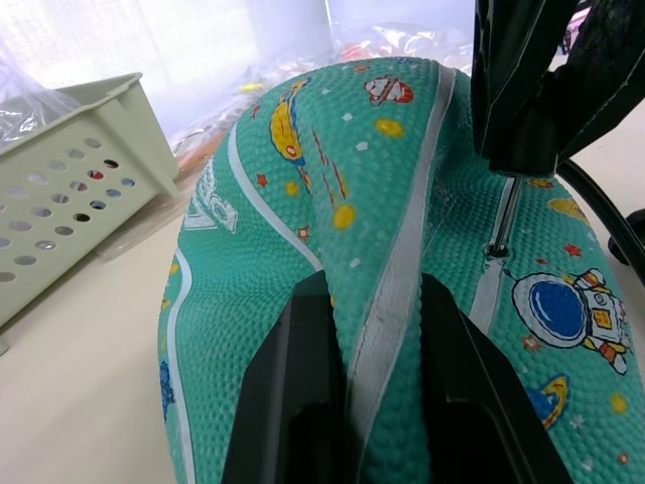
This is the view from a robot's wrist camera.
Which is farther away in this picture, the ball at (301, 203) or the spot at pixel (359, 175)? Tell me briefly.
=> The ball at (301, 203), by depth.
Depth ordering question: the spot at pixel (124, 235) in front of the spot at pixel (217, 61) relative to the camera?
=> yes
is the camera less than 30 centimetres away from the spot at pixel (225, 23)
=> no
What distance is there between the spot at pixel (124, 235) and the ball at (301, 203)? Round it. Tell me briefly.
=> approx 32 centimetres
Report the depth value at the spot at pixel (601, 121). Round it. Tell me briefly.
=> Close to 8 centimetres.
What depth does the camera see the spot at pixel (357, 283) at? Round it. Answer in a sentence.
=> It's about 7 centimetres away.
